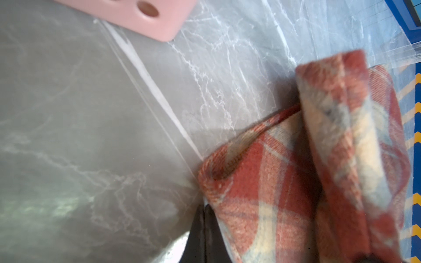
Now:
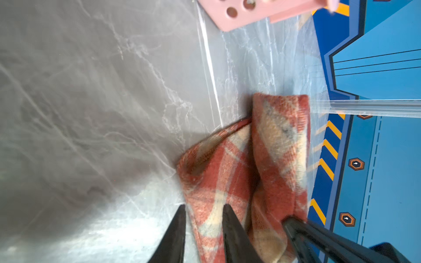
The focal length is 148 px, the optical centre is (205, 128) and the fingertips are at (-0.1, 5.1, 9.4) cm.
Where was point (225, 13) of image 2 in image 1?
[139, 14]
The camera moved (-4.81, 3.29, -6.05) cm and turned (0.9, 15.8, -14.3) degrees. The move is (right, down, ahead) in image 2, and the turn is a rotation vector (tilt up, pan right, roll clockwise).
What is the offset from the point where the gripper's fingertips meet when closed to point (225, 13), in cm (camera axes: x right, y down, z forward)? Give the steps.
Same point in image 1: (139, 14)
Lens distortion: small
With the camera's turn undone = (139, 14) rotated by (-0.9, -15.8, 14.3) degrees = (121, -19)
Disparity in x = 121 − 225 = -104 px
Pixels from centre = 121 − 205 = -84 px
Depth = (focal length × move right − pixels from centre × move ahead) / disparity = (148 × (-4.81) − (-84) × (-6.05)) / (-104) = (-711.88 − 508.2) / (-104) = -1220.08 / (-104) = 11.7 cm
Right of the camera ≈ 1.6 cm
Down from the camera ≈ -8.6 cm
Offset = (right, down, depth) − fingertips = (1.6, -8.6, 11.7) − (-0.1, 5.1, 9.4) = (1.7, -13.7, 2.3) cm
If I closed now, would that point be between the fingertips? no
